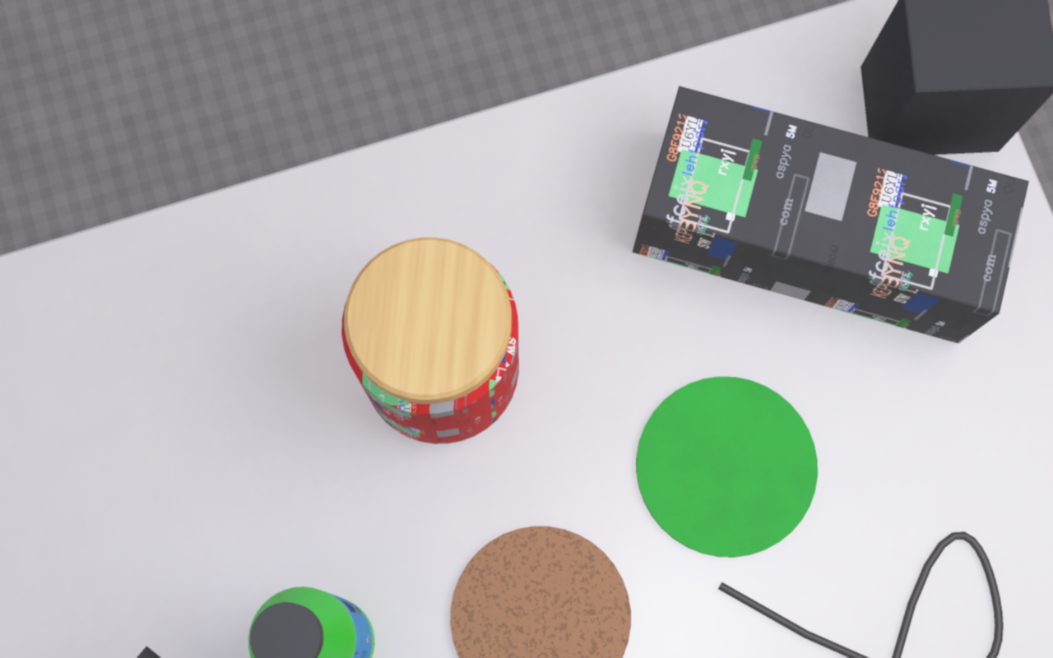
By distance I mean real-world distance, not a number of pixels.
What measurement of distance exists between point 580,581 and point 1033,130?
46.21 inches

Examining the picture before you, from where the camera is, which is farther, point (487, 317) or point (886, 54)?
point (886, 54)

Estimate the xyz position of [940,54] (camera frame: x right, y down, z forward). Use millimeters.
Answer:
(210, -139, 737)

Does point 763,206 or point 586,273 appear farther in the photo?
point 586,273

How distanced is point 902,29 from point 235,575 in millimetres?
451

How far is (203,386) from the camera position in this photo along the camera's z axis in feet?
2.62

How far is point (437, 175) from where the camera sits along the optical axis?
0.82 m

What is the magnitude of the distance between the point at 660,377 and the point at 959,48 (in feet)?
0.76

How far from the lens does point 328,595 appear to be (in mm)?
669

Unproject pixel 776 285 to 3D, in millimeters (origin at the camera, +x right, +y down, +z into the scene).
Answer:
(137, -24, 796)

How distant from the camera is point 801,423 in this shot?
0.79 meters

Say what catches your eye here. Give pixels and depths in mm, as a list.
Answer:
- coaster (726,466): 784 mm

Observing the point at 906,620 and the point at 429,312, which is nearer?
the point at 429,312

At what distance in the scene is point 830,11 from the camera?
848 millimetres

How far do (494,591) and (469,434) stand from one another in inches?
3.30

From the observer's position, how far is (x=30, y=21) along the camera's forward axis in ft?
5.75

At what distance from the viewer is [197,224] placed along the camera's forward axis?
2.683 feet

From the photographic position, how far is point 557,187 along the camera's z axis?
0.82 meters
